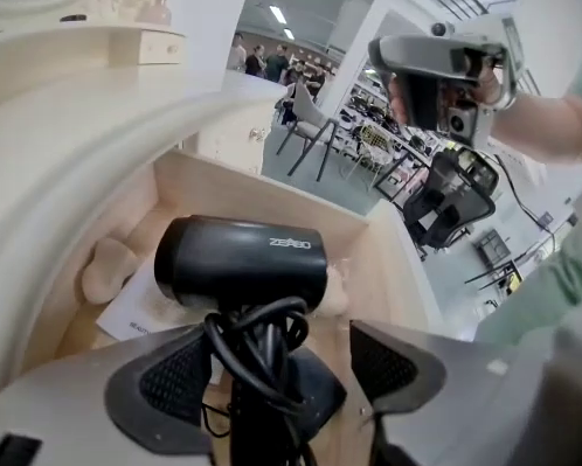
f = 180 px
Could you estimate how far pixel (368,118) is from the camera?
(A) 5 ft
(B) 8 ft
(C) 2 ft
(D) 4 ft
(B) 8 ft
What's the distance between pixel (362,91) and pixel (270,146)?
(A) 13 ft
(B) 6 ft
(B) 6 ft
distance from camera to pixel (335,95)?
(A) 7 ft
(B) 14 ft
(A) 7 ft
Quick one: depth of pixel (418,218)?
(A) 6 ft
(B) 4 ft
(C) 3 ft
(B) 4 ft
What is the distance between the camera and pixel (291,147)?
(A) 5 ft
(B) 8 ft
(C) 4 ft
(B) 8 ft
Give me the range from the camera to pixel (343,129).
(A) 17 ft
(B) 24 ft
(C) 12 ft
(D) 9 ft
(D) 9 ft
